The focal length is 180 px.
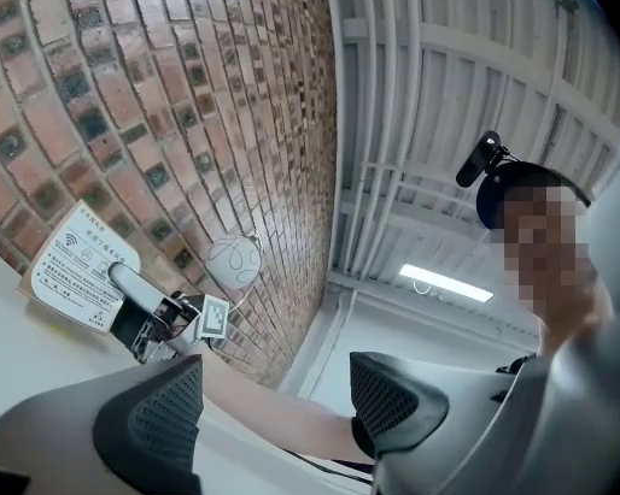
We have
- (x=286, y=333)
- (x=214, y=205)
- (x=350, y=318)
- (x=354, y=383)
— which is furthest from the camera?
(x=350, y=318)

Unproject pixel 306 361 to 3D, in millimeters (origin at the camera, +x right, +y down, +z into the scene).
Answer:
(1, 1864, 2652)

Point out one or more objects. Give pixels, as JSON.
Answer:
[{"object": "card", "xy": [77, 276]}]

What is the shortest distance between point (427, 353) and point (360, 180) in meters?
3.006

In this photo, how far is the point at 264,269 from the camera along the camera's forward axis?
81.3cm

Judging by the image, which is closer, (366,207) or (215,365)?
(215,365)

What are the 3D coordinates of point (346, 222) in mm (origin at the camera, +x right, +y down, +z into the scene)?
(505, -348, 2514)

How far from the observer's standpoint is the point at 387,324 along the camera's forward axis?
2.957m

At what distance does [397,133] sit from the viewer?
1435 mm

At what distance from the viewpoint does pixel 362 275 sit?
2.711 metres

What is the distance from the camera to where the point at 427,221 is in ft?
6.399

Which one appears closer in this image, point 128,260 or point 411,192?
point 128,260

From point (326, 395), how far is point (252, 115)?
3.150 meters

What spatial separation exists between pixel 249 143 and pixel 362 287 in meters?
2.737

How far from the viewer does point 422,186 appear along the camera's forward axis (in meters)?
1.848

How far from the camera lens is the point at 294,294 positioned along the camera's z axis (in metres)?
1.428

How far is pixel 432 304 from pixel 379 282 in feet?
3.255

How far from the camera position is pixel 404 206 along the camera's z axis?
208.5 centimetres
